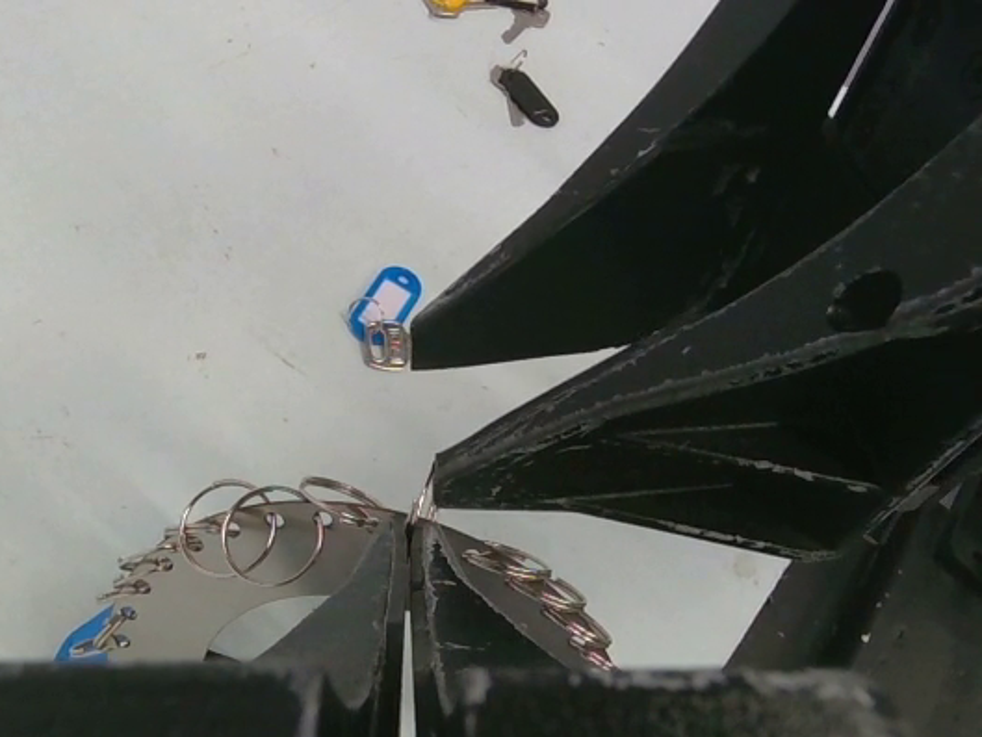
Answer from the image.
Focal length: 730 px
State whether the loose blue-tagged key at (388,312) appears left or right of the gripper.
Left.
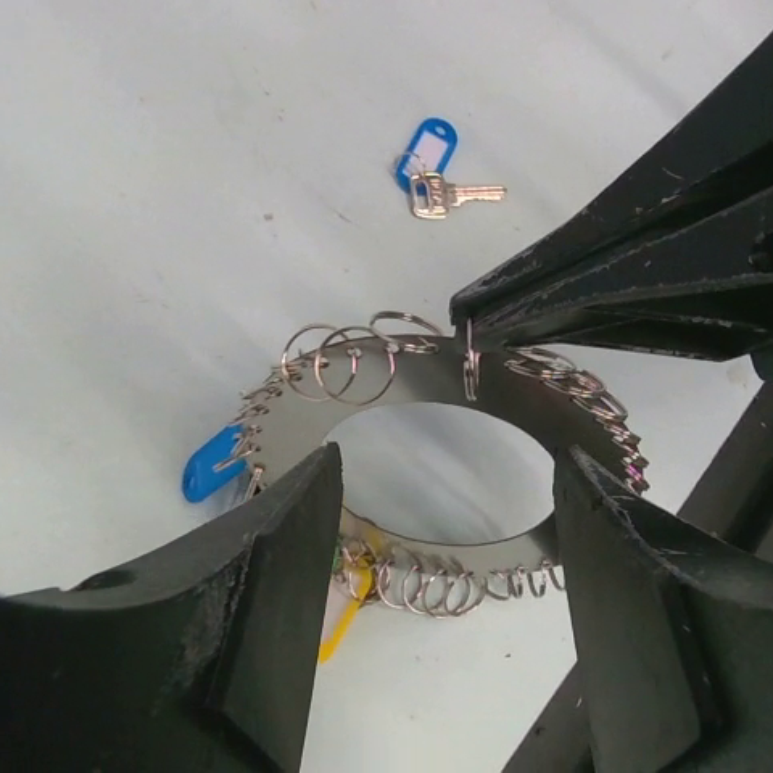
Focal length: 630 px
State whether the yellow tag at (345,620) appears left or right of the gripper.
Left.
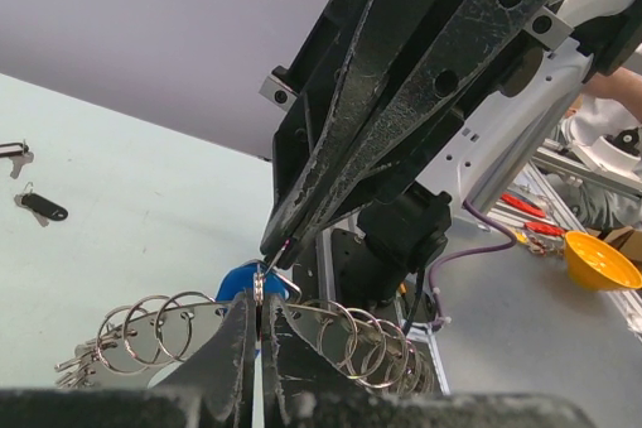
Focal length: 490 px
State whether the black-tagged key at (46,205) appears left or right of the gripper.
Left.
